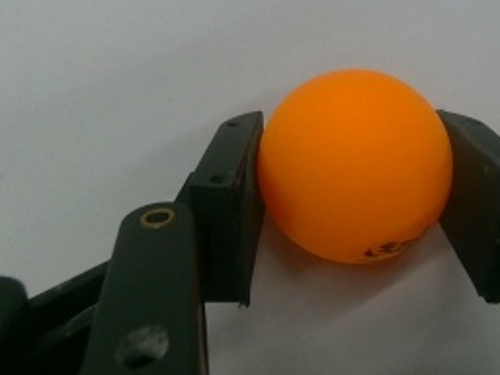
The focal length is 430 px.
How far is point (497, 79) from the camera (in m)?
0.124
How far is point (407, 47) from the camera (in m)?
0.130
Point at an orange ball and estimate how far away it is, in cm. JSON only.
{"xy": [354, 147], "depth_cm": 7.8}
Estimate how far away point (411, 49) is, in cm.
12.9
